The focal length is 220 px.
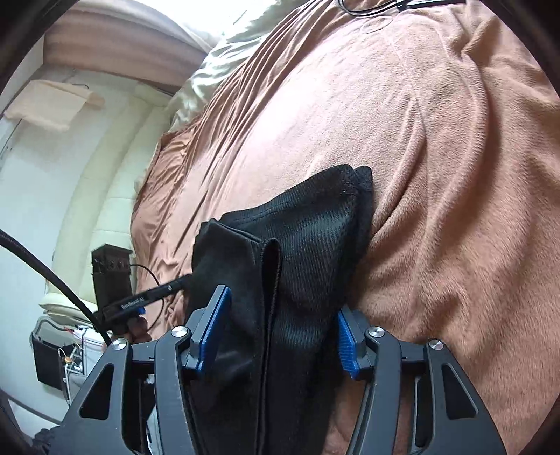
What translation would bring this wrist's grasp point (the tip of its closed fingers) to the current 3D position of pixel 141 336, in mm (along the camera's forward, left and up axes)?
(107, 179, -95)

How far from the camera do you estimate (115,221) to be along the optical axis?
1.065 meters

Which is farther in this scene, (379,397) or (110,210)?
(110,210)

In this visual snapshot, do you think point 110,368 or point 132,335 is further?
point 132,335

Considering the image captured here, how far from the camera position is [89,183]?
3.212ft

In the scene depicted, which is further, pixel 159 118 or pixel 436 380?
pixel 159 118

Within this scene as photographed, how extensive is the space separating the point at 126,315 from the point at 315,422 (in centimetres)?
24.0

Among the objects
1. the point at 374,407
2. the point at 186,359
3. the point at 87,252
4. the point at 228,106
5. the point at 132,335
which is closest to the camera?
the point at 374,407

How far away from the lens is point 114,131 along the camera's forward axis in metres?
1.074

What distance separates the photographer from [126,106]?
1104mm

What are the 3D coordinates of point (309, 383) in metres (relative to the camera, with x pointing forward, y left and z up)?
(0.102, -0.018, -0.079)

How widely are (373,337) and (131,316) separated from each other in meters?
0.275

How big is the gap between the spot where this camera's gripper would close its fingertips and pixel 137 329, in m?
0.226

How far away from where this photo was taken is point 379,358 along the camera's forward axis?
6.2cm

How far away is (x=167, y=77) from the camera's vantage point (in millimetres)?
1093

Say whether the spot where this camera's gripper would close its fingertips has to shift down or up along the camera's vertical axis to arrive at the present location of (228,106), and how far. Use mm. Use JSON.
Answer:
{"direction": "up", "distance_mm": 341}

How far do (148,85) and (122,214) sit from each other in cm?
95.0

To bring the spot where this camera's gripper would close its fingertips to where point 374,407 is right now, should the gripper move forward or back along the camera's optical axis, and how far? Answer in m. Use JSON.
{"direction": "back", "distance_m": 0.085}

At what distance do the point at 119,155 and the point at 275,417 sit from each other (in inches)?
61.60

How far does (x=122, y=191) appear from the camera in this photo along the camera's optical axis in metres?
1.114

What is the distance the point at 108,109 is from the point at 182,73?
1.892 feet

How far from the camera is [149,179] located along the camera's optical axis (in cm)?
99.9

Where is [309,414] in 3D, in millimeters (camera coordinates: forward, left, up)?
(102, -20, -107)

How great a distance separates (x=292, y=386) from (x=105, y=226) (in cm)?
138.3

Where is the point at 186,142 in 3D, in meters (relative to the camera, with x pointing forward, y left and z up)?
(0.905, 0.416, 0.438)

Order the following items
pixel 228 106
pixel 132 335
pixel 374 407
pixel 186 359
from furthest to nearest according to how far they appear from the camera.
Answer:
pixel 228 106 > pixel 132 335 > pixel 186 359 > pixel 374 407

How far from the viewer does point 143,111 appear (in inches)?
46.77
